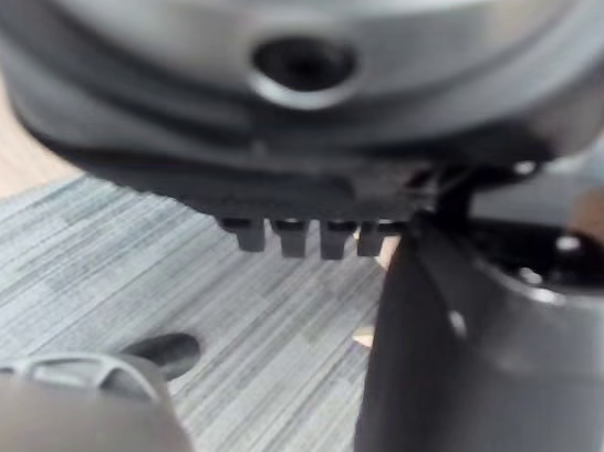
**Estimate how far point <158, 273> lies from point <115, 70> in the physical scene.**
~56.3 cm

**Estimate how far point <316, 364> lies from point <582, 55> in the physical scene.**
~59.5 cm

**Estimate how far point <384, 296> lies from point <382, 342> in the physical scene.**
~0.8 cm

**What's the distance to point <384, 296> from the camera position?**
~6.1 cm

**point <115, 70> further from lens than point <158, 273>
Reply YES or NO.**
NO

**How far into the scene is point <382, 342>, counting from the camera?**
~5.9 cm

